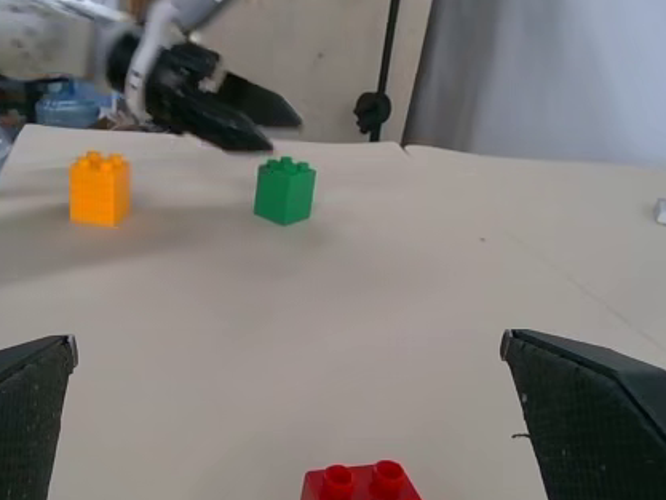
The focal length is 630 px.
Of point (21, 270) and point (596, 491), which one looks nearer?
point (596, 491)

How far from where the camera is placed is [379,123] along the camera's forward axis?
46.25 inches

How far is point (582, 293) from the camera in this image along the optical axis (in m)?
0.430

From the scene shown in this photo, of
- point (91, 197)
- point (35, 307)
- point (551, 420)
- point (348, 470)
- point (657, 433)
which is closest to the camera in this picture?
point (657, 433)

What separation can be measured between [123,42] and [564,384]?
427 millimetres

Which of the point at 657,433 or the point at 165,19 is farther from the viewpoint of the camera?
the point at 165,19

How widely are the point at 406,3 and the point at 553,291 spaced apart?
93.7 cm

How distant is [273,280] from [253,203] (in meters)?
0.132

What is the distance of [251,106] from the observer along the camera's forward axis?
48.4 cm

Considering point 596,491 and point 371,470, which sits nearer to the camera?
point 596,491

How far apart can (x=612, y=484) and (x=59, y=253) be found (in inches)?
13.96

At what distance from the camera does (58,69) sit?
16.85 inches

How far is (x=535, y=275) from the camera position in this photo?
0.448 metres

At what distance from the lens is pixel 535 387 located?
0.097 meters

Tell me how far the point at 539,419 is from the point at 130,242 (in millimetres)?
344

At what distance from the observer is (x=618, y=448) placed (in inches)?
3.00

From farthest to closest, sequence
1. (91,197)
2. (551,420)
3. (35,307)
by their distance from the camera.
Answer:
(91,197) > (35,307) > (551,420)

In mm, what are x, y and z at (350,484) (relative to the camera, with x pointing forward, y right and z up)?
(173, 5, -66)

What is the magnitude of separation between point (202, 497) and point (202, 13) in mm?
339

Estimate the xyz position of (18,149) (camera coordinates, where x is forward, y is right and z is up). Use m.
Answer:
(0.535, -0.277, 0.090)

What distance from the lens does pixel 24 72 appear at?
41.6 cm

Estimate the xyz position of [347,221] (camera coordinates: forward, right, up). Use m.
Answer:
(0.490, 0.009, 0.022)

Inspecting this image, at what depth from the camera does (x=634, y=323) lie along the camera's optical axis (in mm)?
400
